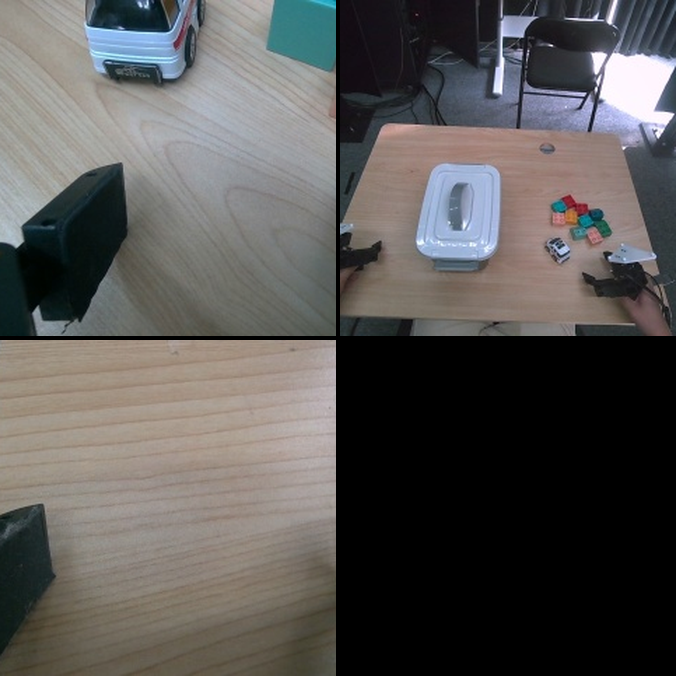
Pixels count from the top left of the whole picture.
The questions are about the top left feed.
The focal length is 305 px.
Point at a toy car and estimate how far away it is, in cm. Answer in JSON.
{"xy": [141, 35], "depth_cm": 11.1}
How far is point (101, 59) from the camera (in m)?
0.12
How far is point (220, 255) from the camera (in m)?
0.10
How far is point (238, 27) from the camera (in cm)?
15.0
